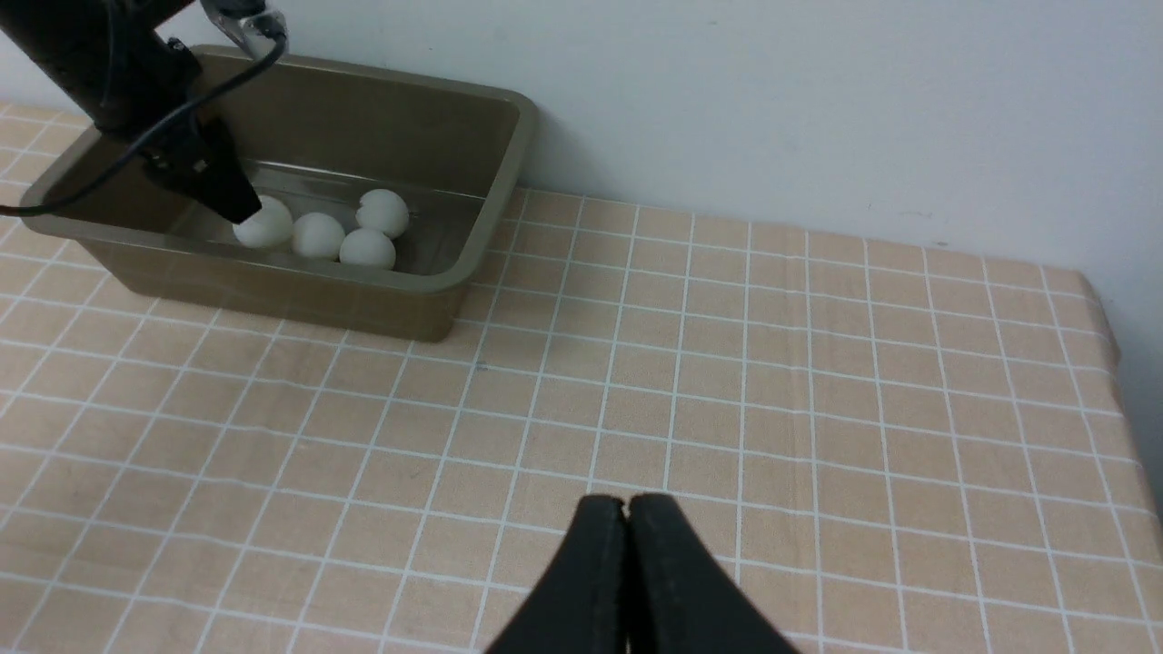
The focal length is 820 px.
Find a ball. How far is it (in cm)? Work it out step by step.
Location: (365, 251)
Endpoints: (342, 244), (394, 250)
Size in the image = √((394 - 342)² + (250 - 244)²) = 52 px
Actual size ≈ 3.7 cm
Depth = focal length · actual size / size in the image = 820 · 3.7 / 52 = 58.3 cm
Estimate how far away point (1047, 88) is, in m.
0.569
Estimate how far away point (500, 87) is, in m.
0.649
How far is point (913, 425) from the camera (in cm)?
56.4
